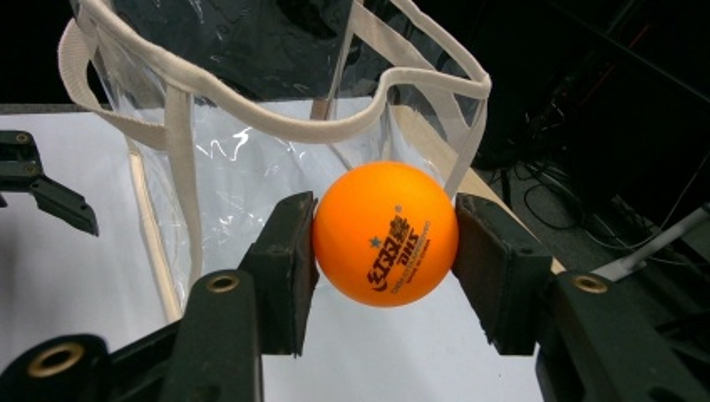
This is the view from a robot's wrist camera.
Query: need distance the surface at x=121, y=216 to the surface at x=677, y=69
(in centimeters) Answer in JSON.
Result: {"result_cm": 185.8}
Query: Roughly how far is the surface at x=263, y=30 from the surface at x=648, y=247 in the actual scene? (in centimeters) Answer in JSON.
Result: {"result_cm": 158.1}
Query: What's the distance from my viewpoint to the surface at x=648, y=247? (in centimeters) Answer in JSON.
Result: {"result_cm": 135.1}
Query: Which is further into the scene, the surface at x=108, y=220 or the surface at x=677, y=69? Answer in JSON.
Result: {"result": "surface at x=677, y=69"}
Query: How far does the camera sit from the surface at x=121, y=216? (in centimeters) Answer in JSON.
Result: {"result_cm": 32.1}
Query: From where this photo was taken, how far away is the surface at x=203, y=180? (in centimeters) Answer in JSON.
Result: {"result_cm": 36.8}
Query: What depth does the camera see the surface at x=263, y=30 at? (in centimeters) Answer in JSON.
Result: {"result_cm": 38.2}
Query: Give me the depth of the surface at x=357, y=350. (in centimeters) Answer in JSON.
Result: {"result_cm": 30.0}
